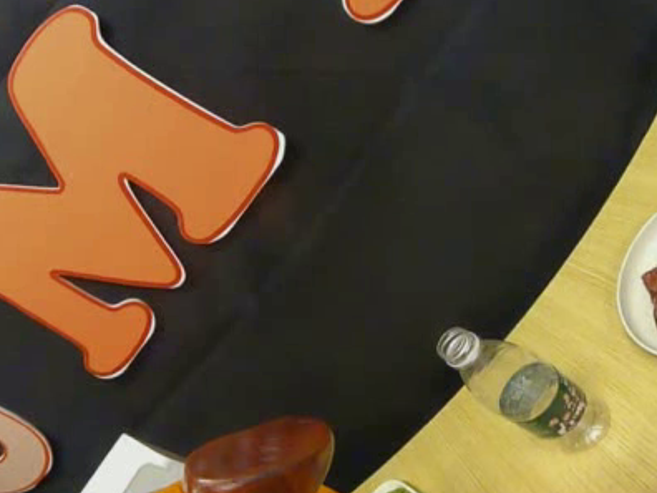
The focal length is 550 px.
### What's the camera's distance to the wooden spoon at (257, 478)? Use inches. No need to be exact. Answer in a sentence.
From where the picture was taken, the wooden spoon at (257, 478) is about 4 inches away.

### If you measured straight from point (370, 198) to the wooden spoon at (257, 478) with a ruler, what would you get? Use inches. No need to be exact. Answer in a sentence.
The segment joining point (370, 198) and the wooden spoon at (257, 478) has a length of 20 inches.

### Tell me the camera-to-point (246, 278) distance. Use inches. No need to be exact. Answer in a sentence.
Relative to the camera, point (246, 278) sits at a depth of 22 inches.

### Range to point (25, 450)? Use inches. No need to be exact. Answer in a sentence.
The z-distance from the camera to point (25, 450) is 23 inches.

